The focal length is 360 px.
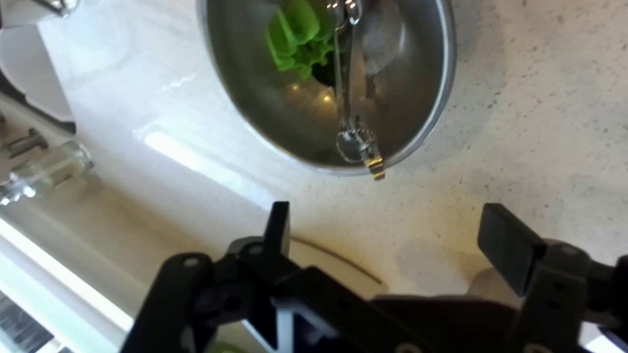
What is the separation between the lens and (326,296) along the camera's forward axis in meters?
0.088

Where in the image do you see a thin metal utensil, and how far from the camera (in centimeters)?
(344, 84), 27.0 centimeters

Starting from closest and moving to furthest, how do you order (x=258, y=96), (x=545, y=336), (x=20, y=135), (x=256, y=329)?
(x=545, y=336) < (x=256, y=329) < (x=258, y=96) < (x=20, y=135)

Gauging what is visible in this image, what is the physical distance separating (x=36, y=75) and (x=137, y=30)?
0.432 metres

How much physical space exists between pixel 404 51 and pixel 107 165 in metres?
0.659

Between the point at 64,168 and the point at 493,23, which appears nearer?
the point at 493,23

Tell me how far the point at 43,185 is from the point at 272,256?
76.0 cm

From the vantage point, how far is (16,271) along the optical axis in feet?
2.231

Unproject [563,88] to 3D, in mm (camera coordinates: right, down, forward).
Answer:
(170, -62, 248)

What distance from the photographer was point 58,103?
0.714 meters

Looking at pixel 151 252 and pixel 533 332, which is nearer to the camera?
pixel 533 332

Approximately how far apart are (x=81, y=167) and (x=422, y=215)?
2.265 feet

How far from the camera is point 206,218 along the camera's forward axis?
0.630 m

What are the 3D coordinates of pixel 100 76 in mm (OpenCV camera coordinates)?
(-324, -152, 540)

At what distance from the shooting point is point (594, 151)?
261 mm

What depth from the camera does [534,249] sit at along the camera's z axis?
0.125m

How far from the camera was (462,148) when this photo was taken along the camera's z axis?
311 mm

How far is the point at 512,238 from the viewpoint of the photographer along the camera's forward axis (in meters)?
0.134
